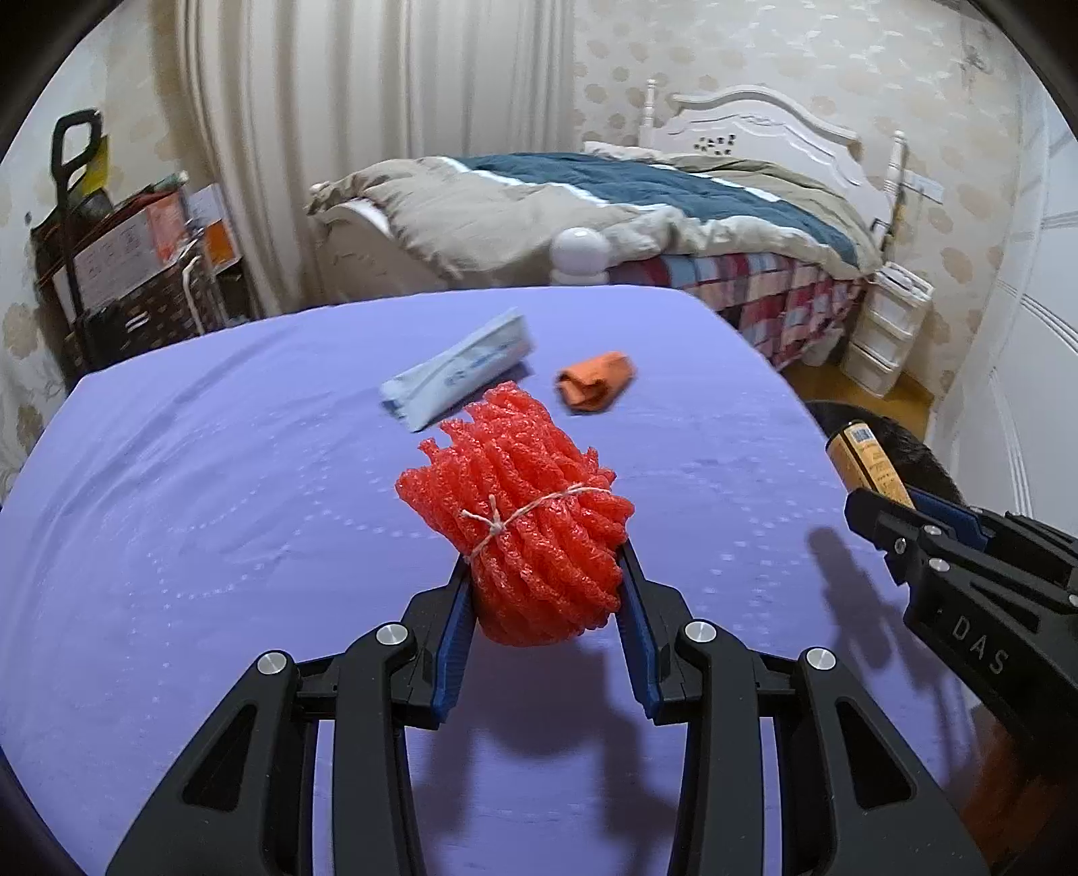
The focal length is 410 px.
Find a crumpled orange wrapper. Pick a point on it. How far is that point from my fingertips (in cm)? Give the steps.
Where the fingertips would meet: pixel (543, 559), depth: about 13.1 cm
Crumpled orange wrapper: pixel (597, 381), depth: about 22.6 cm
Ahead = object depth - fingertip depth = 22.6 - 13.1 = 9.5 cm
Right of the fingertips: about 3.0 cm
Down from the fingertips: about -7.4 cm
Distance = sqrt(ahead^2 + right^2 + down^2) = sqrt(9.5^2 + 3.0^2 + (-7.4)^2) = 12.4 cm
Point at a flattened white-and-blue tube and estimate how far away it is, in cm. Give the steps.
Position in the image: (462, 368)
Edges: (394, 411), (528, 333)
Apparent span = sqrt((528 - 394)^2 + (411 - 333)^2) = 155 px
True span: about 9.2 cm
Distance = focal length * true span / apparent span = 410 * 9.2 / 155 = 24.3 cm
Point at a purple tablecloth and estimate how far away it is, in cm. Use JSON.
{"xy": [203, 506], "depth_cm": 16.9}
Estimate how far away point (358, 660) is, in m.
0.066
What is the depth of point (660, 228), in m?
0.453
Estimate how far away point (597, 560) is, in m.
0.092
